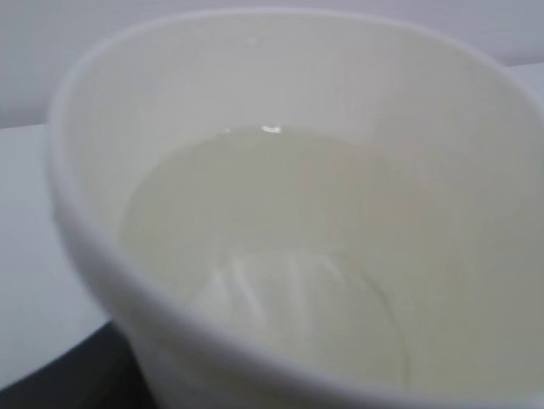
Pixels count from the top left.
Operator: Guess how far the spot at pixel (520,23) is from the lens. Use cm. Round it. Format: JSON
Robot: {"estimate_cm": 46}
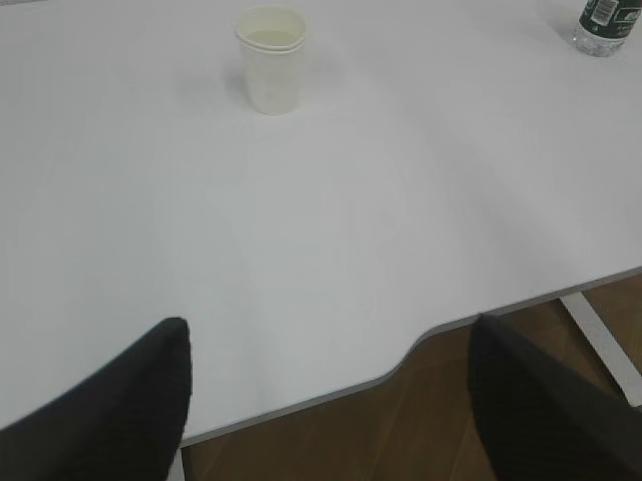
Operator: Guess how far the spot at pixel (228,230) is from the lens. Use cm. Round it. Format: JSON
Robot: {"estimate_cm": 43}
